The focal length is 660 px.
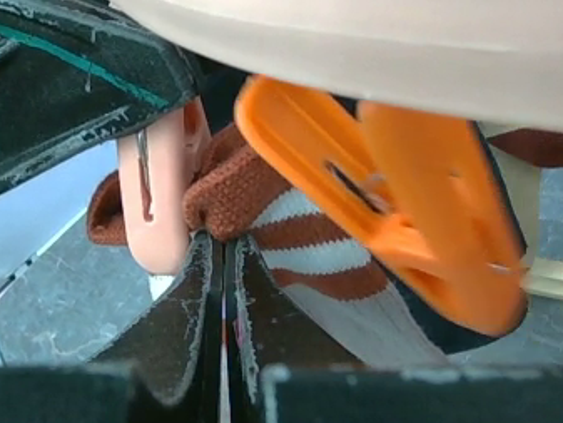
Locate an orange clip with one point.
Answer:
(406, 179)

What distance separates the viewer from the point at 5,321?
794 millimetres

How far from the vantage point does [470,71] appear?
0.081m

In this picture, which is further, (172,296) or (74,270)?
(74,270)

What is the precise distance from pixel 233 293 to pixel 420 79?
0.048m

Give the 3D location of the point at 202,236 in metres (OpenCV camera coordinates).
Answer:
(-0.017, 0.005, 0.138)

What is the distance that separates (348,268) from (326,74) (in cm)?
6.7

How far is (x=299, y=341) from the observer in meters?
0.087

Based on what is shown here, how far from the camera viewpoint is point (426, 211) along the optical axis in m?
0.123

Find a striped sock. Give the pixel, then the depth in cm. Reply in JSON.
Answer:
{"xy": [314, 256], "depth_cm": 14.6}

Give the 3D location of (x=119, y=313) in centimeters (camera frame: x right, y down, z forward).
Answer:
(-17.5, 10.9, 70.3)

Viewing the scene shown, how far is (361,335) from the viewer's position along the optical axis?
0.154 meters

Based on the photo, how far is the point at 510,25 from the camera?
0.244ft

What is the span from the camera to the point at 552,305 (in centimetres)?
48.8

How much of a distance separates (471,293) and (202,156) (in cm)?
6.2

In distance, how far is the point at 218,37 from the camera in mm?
101

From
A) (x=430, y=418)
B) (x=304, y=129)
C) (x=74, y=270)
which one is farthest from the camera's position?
(x=74, y=270)

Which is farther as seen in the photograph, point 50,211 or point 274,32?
point 50,211

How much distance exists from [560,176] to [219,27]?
0.510 metres
